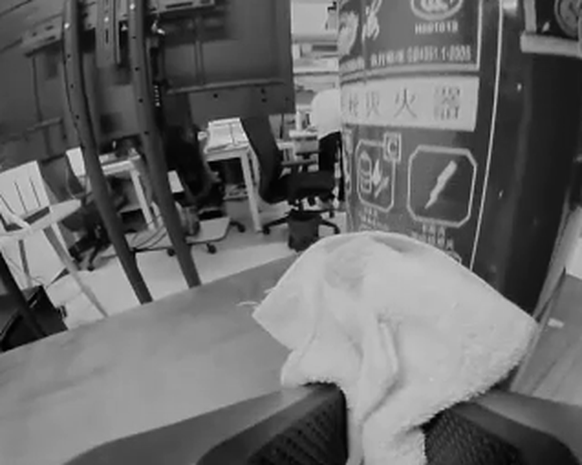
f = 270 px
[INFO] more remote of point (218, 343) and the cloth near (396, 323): point (218, 343)
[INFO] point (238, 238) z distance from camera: 2372 millimeters
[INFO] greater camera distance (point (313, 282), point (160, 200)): point (160, 200)
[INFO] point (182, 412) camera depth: 276 millimeters
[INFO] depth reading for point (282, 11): 797 millimeters
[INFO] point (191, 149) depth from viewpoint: 1992 millimeters
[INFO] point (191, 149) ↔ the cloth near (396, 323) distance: 2155 millimeters
